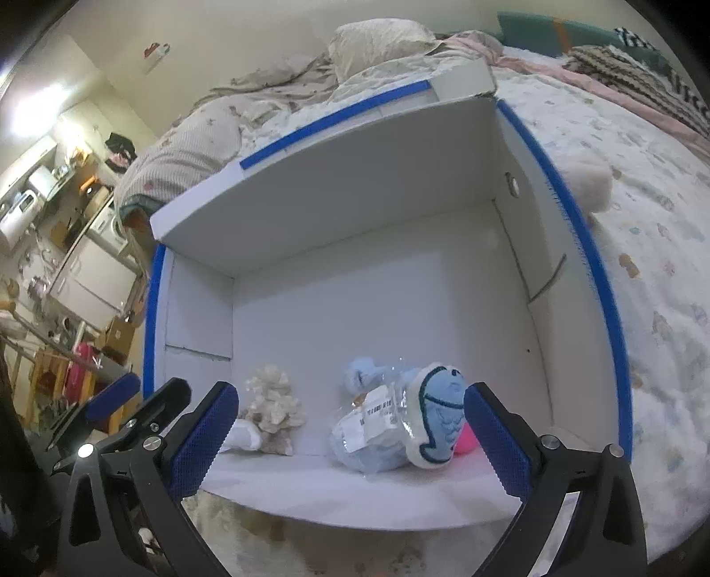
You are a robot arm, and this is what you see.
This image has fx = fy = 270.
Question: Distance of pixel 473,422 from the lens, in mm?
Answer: Looks like 95 millimeters.

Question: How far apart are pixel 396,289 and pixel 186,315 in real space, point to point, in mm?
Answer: About 222 millimeters.

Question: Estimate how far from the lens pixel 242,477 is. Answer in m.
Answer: It's about 0.17 meters away.

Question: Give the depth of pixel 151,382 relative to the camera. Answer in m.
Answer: Depth: 0.20 meters.

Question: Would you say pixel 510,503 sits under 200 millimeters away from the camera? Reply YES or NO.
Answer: YES

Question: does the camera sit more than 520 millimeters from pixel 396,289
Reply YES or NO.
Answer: NO

